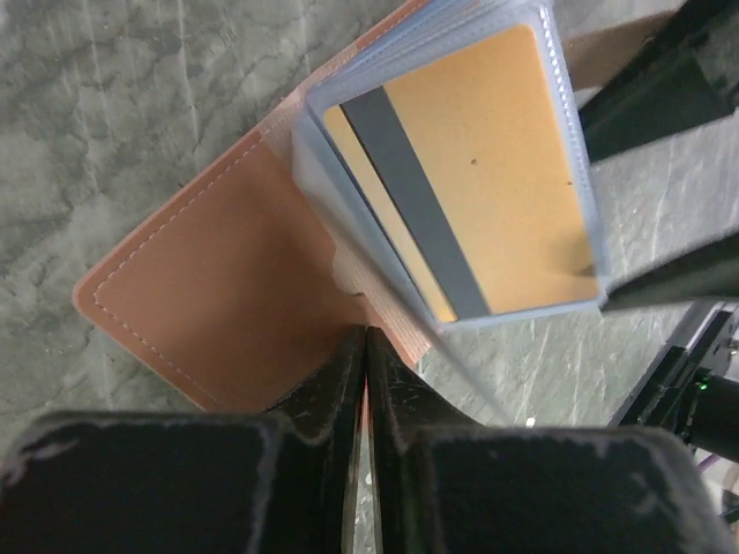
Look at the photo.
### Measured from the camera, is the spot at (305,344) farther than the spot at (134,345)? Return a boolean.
true

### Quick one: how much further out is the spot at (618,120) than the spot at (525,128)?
29mm

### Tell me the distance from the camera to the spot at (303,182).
131mm

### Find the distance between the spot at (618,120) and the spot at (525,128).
49mm

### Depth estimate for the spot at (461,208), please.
121mm

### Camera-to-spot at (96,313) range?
107mm

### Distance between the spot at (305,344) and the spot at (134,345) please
49mm

